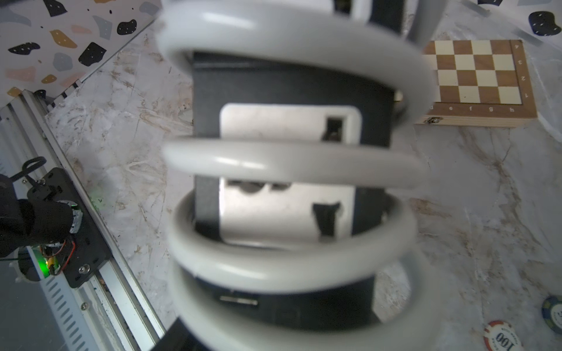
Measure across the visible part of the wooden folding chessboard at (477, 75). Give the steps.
Actual size ≈ 12.4 cm
Opposite edges: (477, 40), (477, 125)
Apparent size = 125 - 40 = 85 px
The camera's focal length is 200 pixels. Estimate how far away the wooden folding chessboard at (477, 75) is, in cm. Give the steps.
Distance = focal length × actual size / apparent size = 200 × 12.4 / 85 = 29.2 cm
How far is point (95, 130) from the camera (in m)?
0.379
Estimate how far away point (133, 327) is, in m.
0.291
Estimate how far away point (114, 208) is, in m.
0.338
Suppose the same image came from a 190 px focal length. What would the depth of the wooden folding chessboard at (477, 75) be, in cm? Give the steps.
Distance = focal length × actual size / apparent size = 190 × 12.4 / 85 = 27.7 cm
